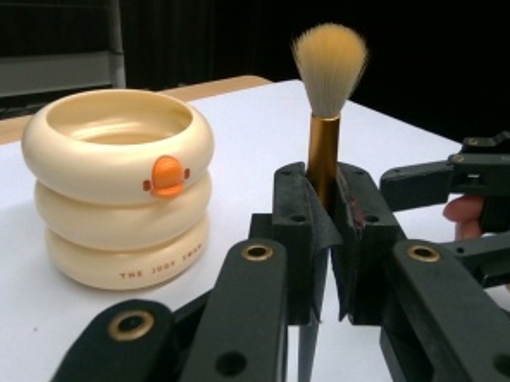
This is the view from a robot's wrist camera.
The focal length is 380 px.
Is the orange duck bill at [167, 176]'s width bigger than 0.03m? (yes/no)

No.

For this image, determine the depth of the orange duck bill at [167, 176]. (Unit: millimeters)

Approximately 190mm.

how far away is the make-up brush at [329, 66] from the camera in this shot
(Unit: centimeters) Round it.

I'd estimate 9cm.

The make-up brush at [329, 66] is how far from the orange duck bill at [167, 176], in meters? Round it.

0.13m

